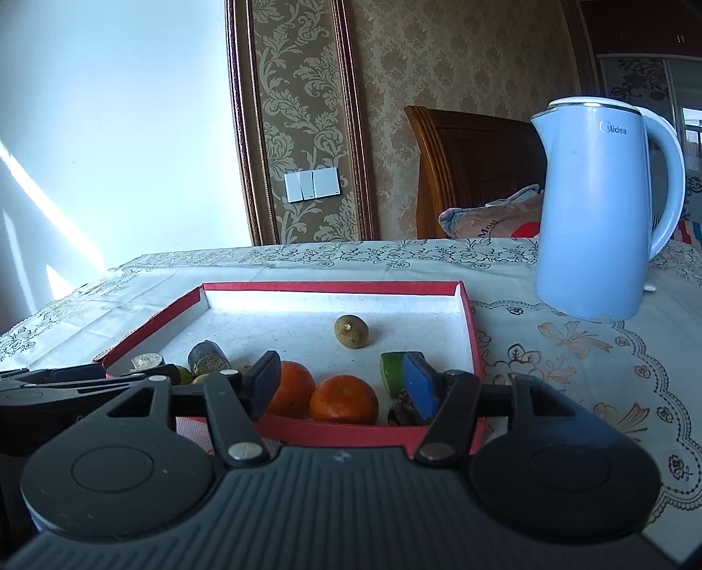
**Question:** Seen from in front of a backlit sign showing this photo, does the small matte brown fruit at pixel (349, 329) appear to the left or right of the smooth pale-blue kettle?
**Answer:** Left.

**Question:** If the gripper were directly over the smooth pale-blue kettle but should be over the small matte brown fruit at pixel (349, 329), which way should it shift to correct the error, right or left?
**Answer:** Left.

